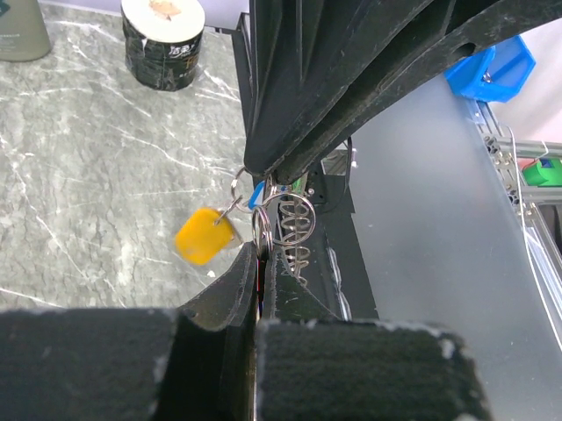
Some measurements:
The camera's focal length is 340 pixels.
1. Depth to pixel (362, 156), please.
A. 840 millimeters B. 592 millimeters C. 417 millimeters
B
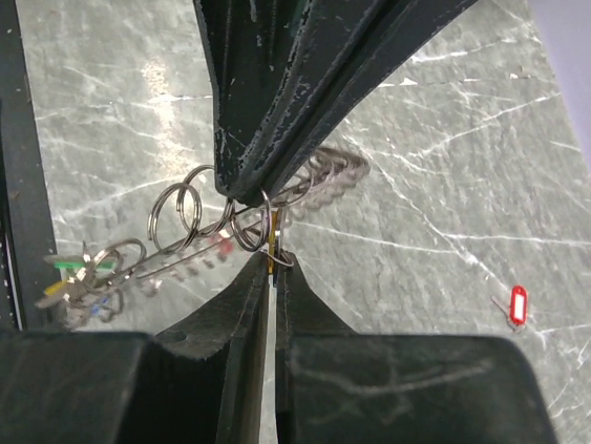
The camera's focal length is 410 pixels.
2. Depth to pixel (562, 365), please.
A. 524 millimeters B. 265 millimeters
A
